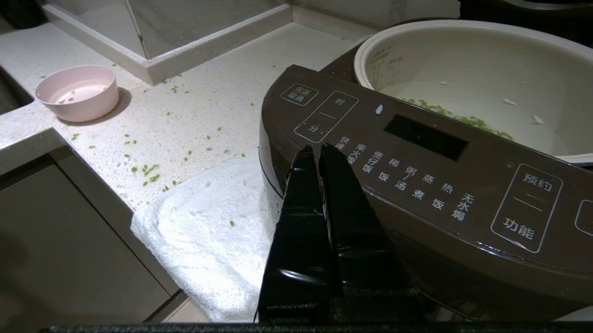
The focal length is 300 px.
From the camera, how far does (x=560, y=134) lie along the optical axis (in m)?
0.318

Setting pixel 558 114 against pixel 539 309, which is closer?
pixel 539 309

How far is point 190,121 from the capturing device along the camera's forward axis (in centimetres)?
49.8

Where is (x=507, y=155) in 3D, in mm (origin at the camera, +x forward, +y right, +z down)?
(154, 108, -7)

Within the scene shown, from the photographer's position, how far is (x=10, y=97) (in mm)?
789

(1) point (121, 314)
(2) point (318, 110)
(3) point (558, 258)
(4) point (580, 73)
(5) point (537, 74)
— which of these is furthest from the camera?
(1) point (121, 314)

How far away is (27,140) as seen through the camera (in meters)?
0.474

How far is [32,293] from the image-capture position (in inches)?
25.49

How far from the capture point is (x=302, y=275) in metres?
0.075

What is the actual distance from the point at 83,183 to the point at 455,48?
0.685m

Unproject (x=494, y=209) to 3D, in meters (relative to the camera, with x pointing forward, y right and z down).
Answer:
(0.137, 0.090, 0.019)

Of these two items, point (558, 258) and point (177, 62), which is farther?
point (177, 62)

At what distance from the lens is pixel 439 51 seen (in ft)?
1.179

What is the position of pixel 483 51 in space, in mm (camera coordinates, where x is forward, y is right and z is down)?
(351, 219, -139)

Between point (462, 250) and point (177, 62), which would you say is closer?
point (462, 250)

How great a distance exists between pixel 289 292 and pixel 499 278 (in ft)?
0.334

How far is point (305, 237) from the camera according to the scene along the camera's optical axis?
8.5cm

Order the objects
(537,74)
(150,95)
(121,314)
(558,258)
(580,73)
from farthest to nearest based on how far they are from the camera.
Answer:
1. (121,314)
2. (150,95)
3. (537,74)
4. (580,73)
5. (558,258)

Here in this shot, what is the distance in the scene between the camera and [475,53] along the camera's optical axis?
0.355 metres

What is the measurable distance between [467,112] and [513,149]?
0.825 ft

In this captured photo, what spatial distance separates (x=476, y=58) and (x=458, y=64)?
20 millimetres

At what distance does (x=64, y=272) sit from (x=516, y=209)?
86.2 cm
